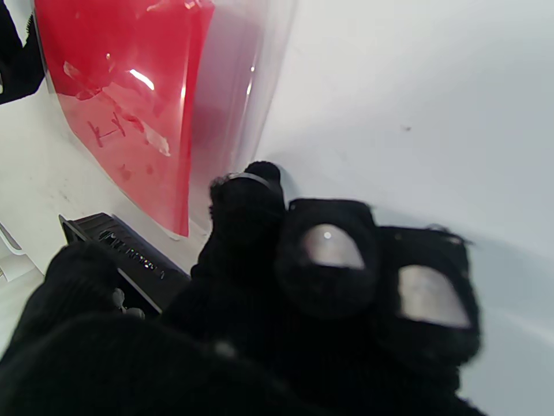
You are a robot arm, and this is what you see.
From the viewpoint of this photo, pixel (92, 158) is 24.5 centimetres away.
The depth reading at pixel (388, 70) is 10.3 centimetres.
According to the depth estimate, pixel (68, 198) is 31.4 centimetres from the camera.
